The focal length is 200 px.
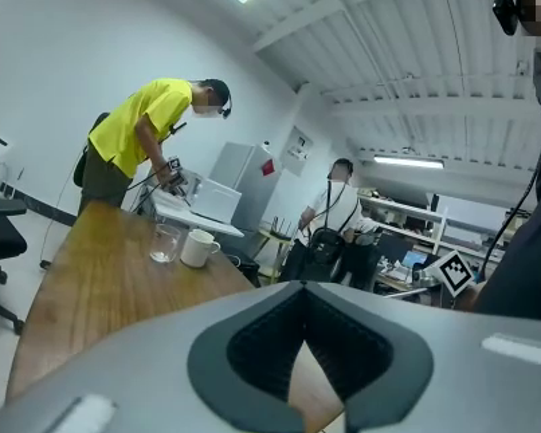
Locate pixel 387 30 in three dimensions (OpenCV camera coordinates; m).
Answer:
(1.015, -1.655, 1.139)

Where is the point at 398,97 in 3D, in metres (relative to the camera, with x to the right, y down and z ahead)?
(1.565, -1.450, 1.899)

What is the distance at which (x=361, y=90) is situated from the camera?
2129 mm

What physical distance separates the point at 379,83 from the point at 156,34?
253.4 centimetres

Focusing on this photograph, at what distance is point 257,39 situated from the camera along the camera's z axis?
1.93m

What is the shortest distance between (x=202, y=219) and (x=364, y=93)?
2.49 m

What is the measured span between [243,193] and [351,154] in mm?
2533

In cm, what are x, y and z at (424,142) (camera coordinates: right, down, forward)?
(241.9, -109.8, 246.5)

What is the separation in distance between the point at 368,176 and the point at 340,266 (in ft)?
8.41

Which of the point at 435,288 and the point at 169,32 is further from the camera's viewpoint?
the point at 169,32

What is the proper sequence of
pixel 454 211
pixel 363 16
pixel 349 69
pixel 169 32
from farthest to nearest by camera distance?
pixel 454 211, pixel 349 69, pixel 169 32, pixel 363 16

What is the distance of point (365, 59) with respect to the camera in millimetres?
1616

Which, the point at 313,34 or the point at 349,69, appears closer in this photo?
the point at 313,34

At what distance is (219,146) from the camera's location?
2.16 meters

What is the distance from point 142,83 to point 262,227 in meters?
1.98

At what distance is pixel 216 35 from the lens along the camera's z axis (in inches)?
66.73

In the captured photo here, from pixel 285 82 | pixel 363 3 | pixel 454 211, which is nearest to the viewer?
pixel 363 3

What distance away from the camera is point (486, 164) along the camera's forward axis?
202.0 cm

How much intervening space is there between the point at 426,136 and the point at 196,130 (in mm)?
3140

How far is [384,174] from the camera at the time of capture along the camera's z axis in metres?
3.61

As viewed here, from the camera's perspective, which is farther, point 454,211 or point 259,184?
point 454,211

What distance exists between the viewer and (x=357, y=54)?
5.258 ft

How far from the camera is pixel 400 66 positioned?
4.773 ft
